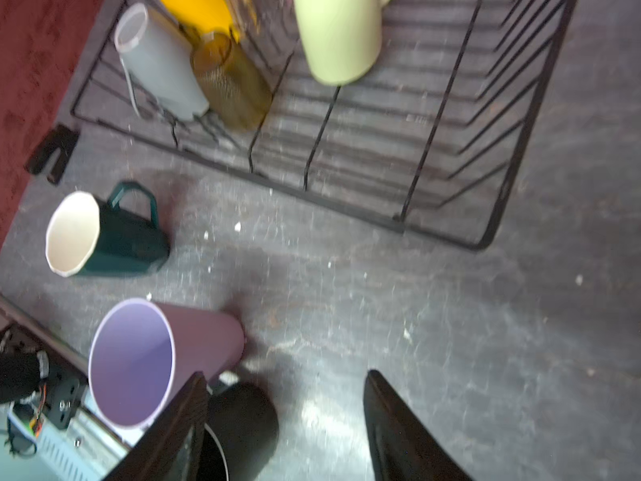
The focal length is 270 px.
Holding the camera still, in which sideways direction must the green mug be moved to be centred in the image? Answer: Right
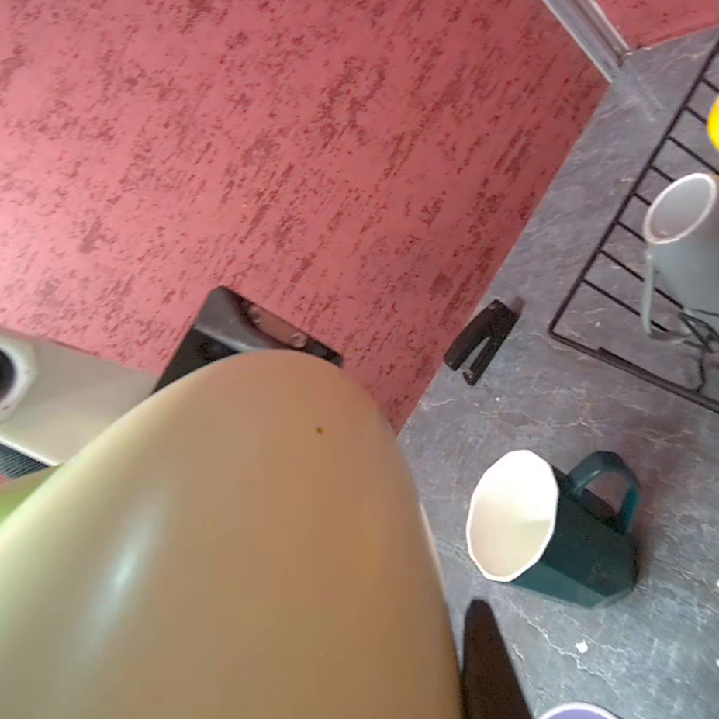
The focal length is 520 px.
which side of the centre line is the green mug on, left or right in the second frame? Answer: Right
